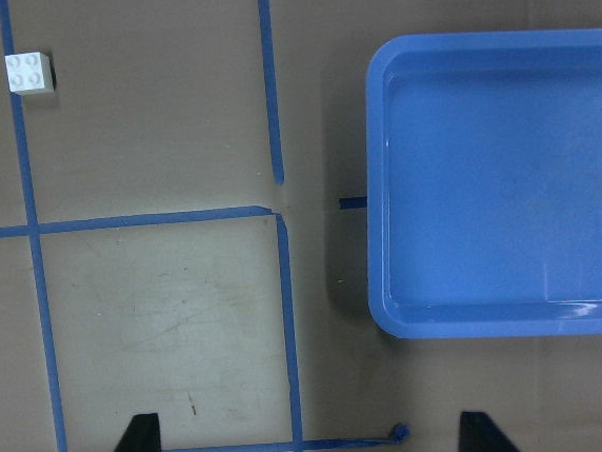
Q1. Relative to my gripper, is the blue tray at (487, 123) on the left or the right? Tell me briefly.
A1. Right, judging by the image.

Q2. Check whether the block at (29, 72) lies right of the TCP. True or false?
A2. false

Q3. State the up/down offset of the block at (29, 72) from the gripper's pointing line in the end effector's frame. Give it in m. A rough figure will do. Answer in a sentence.
A3. Go 0.18 meters up.

Q4. How much approach distance remains between the fingertips and the block at (29, 72) (m)? A rough figure will do. Tell me briefly.
A4. 0.30 meters from the fingertips.

Q5. What distance along the pointing axis separates the jaws from the blue tray at (487, 123) (m)? A rough figure will do. Tell me briefly.
A5. 0.31 meters.

Q6. camera view, up or down, to get the fingers pointed at the blue tray at (487, 123)
Tell me briefly.
A6. Up, toward the blue tray at (487, 123).

